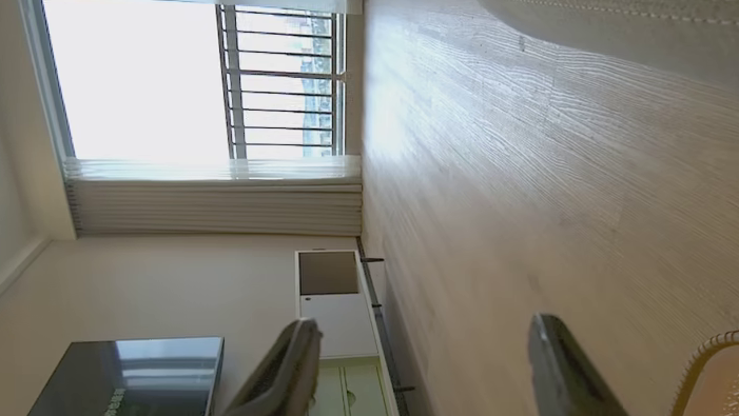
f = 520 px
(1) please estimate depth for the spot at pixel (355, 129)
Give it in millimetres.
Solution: about 3790 mm
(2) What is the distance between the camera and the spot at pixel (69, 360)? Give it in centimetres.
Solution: about 245.8 cm
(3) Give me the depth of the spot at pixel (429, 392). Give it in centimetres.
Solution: about 192.2 cm
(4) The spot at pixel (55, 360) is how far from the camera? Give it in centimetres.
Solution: about 258.8 cm
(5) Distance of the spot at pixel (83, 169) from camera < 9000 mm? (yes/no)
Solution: yes
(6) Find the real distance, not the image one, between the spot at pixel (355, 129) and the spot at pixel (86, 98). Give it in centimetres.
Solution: about 175.0 cm
